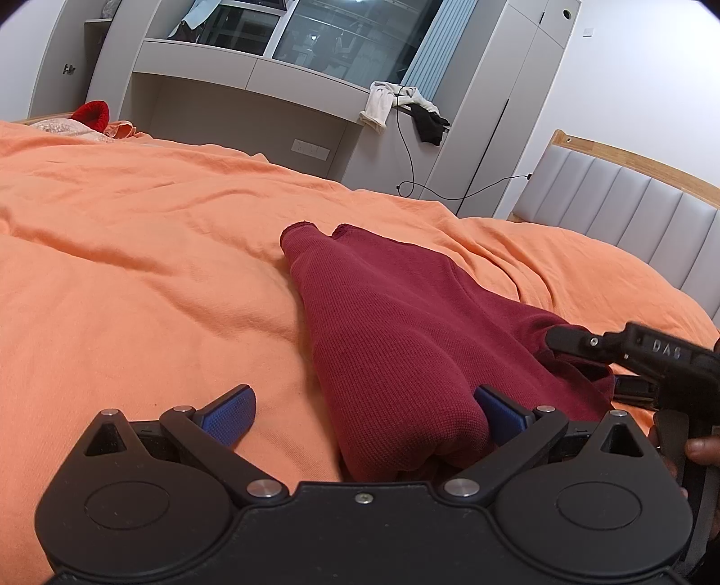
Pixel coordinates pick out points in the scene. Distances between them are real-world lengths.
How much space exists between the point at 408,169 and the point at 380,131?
28.7 cm

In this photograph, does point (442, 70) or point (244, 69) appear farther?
point (442, 70)

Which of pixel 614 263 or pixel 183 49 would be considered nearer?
pixel 614 263

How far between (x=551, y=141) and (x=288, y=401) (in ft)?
5.801

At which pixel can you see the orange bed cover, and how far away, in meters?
(135,252), 0.194 meters

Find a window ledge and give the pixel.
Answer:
(252, 81)

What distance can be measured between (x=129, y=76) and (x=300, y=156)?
1274 mm

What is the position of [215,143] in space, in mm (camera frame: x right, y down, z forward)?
(-998, -1097, 1863)

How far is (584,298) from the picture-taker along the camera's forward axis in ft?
1.692

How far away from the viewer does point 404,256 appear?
11.26 inches

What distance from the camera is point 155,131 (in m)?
1.679

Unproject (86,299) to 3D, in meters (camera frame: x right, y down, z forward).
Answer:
(-0.153, -0.006, 0.136)

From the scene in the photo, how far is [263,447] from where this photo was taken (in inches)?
5.20

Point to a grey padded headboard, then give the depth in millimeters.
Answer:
[630, 212], 917 millimeters

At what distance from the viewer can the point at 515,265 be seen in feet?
1.724

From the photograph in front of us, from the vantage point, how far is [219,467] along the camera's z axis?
2.59 inches

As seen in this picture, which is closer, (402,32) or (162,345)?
(162,345)

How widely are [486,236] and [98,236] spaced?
666mm

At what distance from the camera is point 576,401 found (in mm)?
180

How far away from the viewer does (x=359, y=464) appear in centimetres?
11.9

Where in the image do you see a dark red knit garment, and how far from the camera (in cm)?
[396, 333], 14.7 cm
